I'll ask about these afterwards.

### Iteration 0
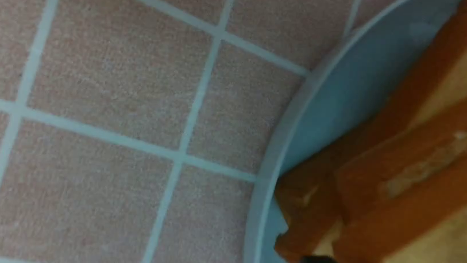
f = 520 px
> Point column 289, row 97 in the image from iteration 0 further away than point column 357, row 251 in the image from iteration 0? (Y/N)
Y

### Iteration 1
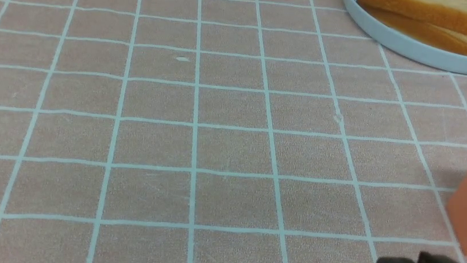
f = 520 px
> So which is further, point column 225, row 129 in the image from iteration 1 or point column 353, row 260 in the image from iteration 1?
point column 225, row 129 in the image from iteration 1
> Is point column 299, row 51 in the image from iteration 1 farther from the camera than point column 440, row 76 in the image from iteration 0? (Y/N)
Y
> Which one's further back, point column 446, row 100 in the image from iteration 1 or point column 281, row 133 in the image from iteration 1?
point column 446, row 100 in the image from iteration 1
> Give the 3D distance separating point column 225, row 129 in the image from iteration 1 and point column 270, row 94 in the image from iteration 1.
5 cm
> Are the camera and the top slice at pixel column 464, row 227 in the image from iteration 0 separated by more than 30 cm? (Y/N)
N
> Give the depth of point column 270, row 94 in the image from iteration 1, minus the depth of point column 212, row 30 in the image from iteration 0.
22 cm
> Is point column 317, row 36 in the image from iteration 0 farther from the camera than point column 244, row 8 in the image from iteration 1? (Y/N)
N
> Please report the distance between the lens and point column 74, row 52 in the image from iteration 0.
15 cm
